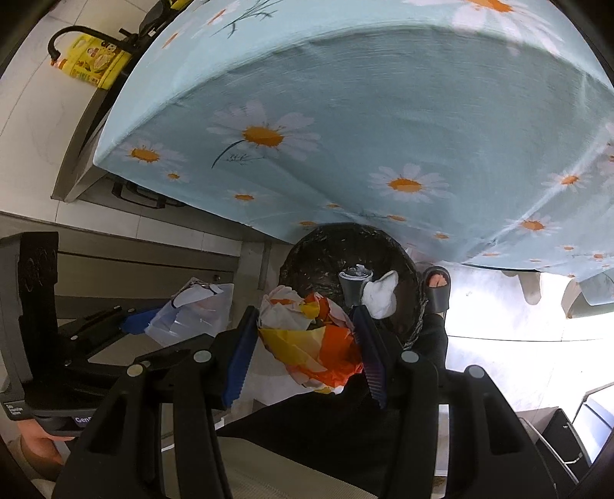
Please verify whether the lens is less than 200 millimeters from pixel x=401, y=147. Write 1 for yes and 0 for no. 1
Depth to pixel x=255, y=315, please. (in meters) About 0.109 meters.
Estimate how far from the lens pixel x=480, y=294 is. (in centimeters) About 68.3 centimeters.
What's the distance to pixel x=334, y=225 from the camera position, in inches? About 14.8 inches.
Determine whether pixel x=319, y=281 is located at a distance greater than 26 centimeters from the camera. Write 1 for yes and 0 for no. 1
